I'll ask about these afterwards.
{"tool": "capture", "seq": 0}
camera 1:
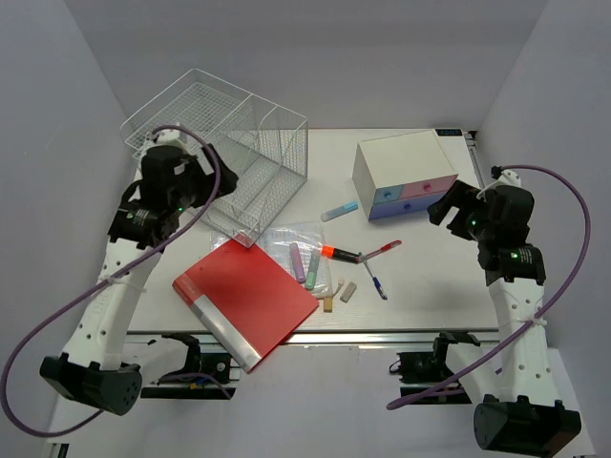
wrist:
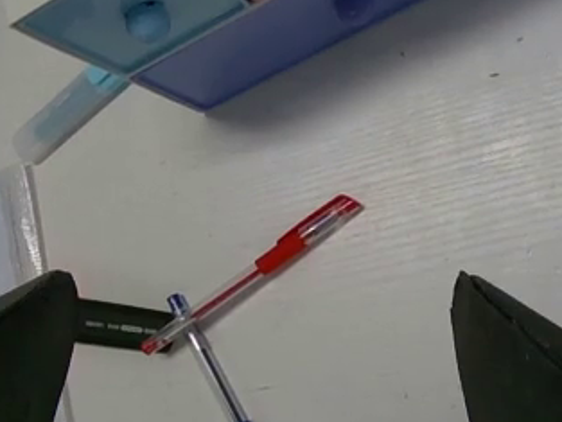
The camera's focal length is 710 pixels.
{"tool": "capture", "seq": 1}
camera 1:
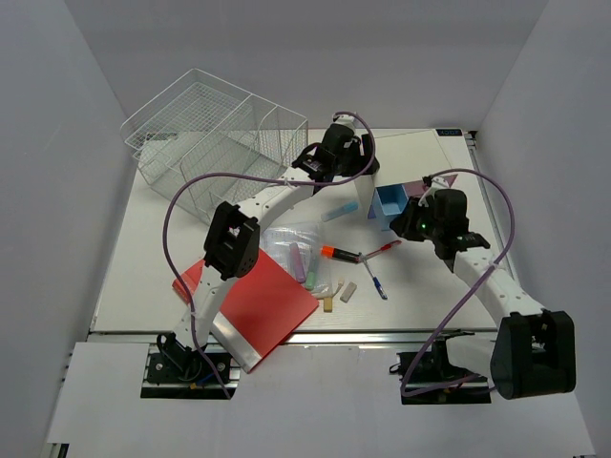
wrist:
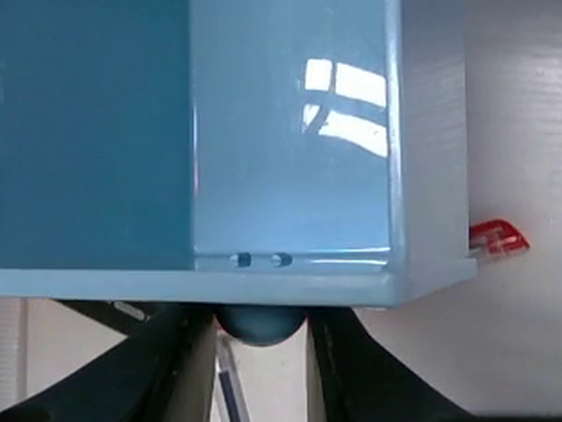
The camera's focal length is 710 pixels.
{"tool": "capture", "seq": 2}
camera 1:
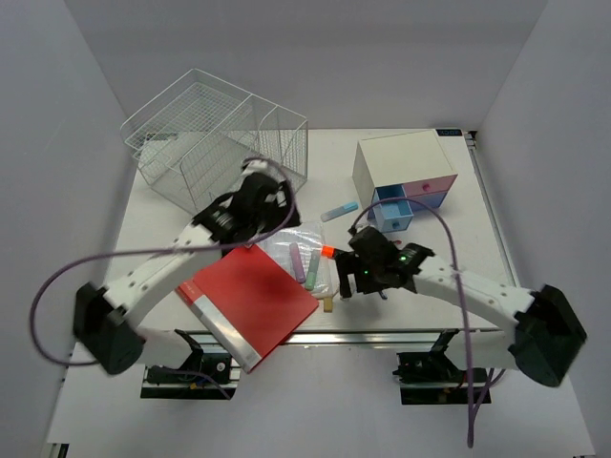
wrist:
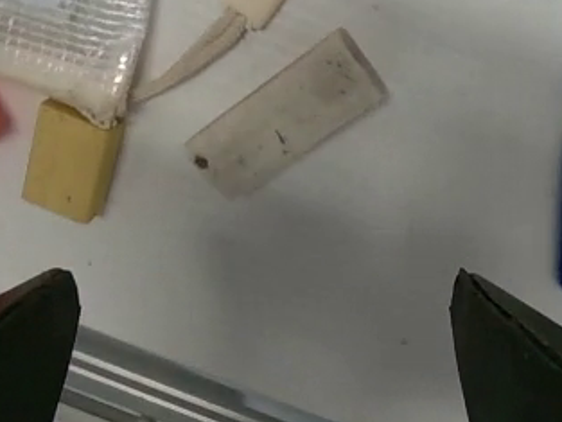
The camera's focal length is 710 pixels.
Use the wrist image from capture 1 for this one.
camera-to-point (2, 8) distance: 5in
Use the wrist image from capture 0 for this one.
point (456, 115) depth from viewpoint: 15in
